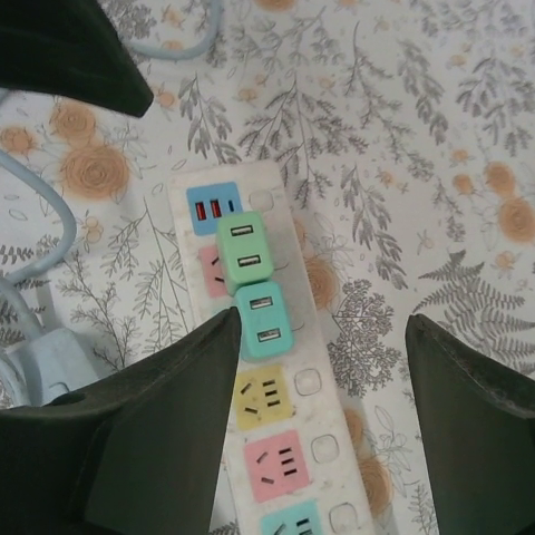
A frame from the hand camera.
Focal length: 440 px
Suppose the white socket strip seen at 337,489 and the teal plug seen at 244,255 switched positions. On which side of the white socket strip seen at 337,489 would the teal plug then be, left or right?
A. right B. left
A
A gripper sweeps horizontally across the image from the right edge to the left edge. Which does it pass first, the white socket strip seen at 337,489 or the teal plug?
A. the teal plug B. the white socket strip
B
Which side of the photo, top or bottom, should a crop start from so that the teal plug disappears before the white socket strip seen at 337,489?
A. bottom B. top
B
